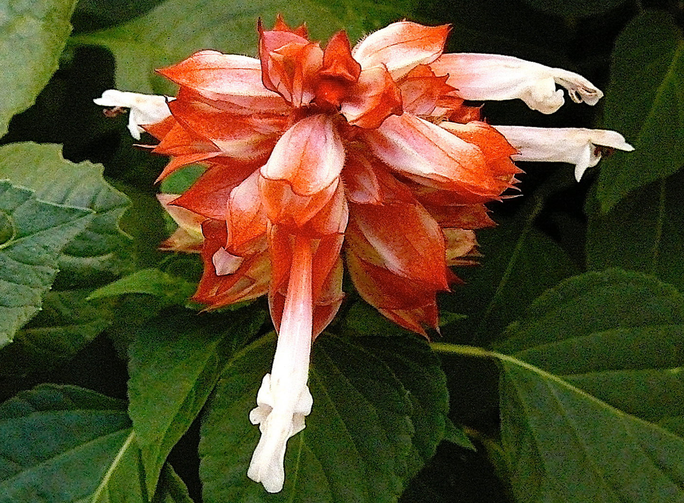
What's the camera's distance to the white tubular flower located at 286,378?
5.6 inches

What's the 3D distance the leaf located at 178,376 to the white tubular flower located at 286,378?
1.4 inches

